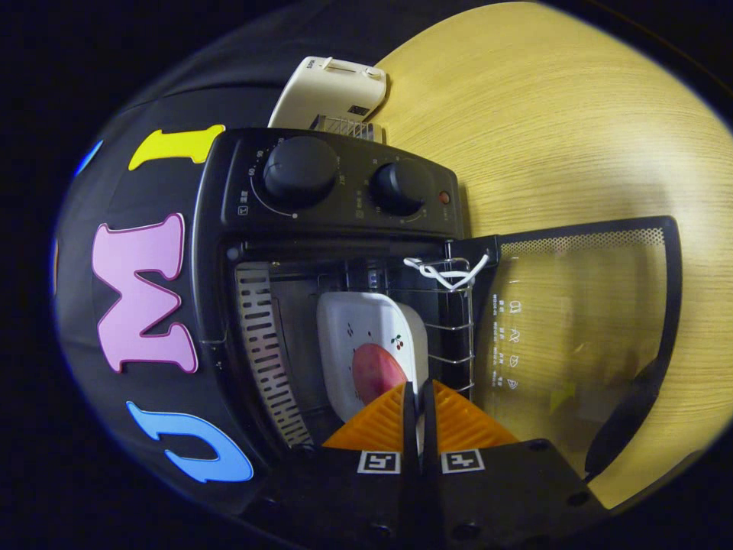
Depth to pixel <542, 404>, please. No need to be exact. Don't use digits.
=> thirteen centimetres
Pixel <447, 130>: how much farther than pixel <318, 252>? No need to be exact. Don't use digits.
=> nine centimetres
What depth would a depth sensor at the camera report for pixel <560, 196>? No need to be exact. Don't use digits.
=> thirteen centimetres
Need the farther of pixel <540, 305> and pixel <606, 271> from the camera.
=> pixel <540, 305>
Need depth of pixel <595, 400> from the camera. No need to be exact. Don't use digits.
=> ten centimetres
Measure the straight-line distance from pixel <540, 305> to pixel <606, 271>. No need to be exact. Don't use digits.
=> six centimetres
